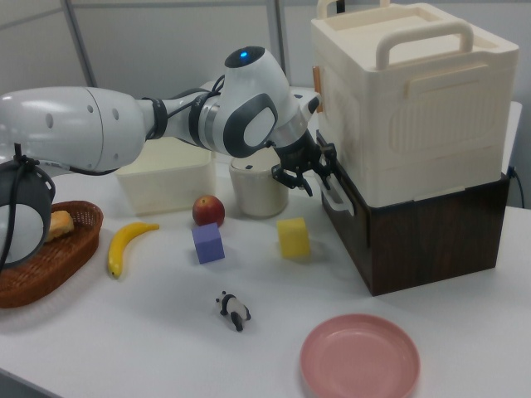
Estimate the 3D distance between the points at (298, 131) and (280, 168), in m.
0.124
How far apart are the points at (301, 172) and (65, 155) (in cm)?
50.1
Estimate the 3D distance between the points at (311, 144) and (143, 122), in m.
0.368
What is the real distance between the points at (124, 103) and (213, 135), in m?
0.188
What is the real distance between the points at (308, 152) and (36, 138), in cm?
49.9
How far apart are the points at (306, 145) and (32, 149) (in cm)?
49.4
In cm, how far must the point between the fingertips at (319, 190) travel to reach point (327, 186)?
2.8
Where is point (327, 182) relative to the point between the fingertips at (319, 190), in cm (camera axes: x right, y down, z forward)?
1.4, -1.5, -2.3
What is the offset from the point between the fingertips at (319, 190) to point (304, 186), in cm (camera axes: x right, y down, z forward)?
-3.2, -0.8, -2.6
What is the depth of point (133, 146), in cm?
64.5
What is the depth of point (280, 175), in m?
1.000
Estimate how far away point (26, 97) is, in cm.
57.2
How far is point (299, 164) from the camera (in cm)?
97.9
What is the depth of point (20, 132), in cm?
55.5
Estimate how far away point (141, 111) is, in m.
0.663
